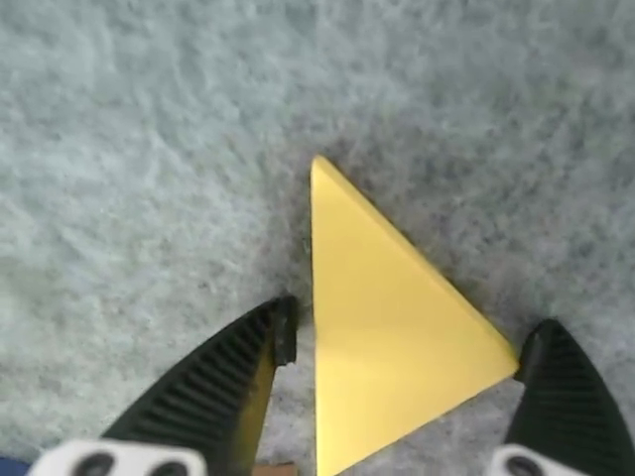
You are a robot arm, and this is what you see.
### Distance of the point at (382, 198) from the lens? Use centimeters. A rough figure will do.
10 centimeters

### Estimate the distance between the camera and the yellow triangle at pixel (382, 327). Use centimeters. A rough figure will do.
11 centimeters

### Need depth of the point at (267, 245) from the camera. Use centimeters. A rough figure will do.
11 centimeters

### Any idea how far the yellow triangle at pixel (382, 327) is from the point at (63, 137)? Use centimeters. A rough figure will do.
9 centimeters

### How far away does the point at (428, 427) sit from the point where this was shot? Use centimeters. A rough figure will do.
13 centimeters

### distance from camera to the point at (516, 127)? Use centimeters. A rough figure will do.
10 centimeters

### What's the z-distance of the point at (63, 137) from the camera? Use centimeters. A rough figure will do.
10 centimeters

### Tell me: the point at (51, 384) or the point at (209, 225), which is nearer the camera?
the point at (209, 225)

